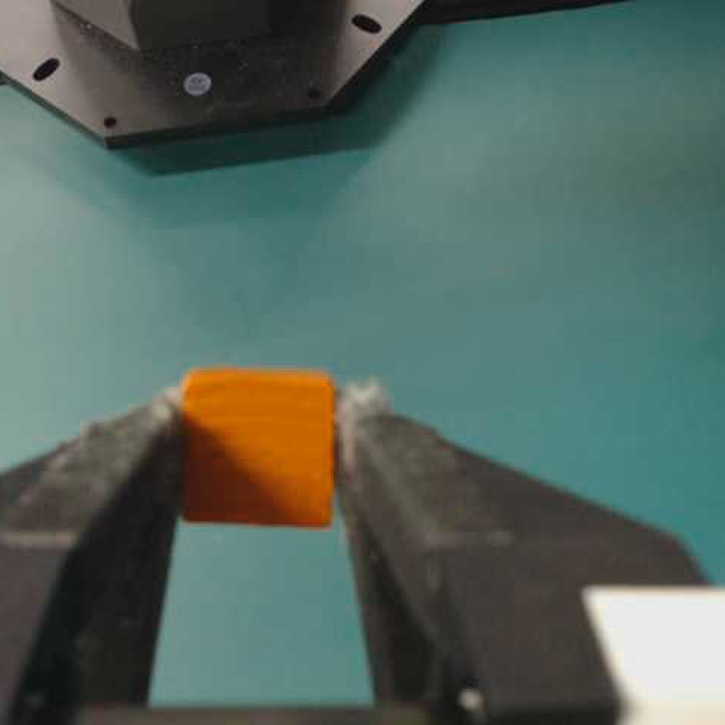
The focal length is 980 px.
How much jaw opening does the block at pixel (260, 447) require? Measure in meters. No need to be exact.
Approx. 0.02 meters.

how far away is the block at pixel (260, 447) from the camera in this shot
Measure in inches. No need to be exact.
Approx. 6 inches.

